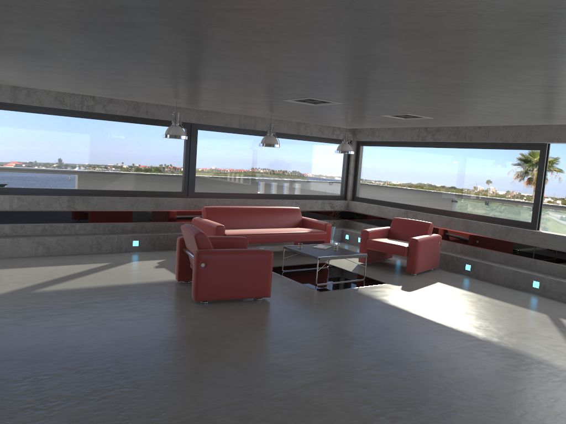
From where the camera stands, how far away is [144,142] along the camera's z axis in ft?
30.6

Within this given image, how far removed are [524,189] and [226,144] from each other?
5785 mm

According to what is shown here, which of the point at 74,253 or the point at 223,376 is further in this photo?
the point at 74,253

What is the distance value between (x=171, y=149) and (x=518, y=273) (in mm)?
6680

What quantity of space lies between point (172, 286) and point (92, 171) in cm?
330

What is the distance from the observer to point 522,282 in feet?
26.7

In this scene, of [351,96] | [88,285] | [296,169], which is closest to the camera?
[351,96]

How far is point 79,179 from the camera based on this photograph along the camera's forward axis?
8.74m

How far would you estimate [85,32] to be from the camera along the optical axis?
134 inches

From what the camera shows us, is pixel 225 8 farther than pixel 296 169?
No

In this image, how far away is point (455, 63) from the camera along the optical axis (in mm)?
3530

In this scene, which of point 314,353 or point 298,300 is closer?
point 314,353

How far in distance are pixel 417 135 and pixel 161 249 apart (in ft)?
18.9

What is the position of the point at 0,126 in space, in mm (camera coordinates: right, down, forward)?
(-4593, -1387, 7963)

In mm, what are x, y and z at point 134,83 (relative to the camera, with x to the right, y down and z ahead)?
(-1773, -1535, 5857)

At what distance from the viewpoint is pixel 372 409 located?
3.78 m

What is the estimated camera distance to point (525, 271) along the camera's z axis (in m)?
8.15

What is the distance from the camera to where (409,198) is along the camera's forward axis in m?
10.8

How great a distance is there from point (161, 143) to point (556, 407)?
25.4 ft

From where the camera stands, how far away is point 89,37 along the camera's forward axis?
11.7 feet

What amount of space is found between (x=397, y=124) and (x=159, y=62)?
5.45 meters

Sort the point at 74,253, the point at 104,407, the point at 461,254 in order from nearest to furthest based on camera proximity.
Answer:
the point at 104,407
the point at 74,253
the point at 461,254

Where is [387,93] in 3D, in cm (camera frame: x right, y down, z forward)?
(111, -126, 521)
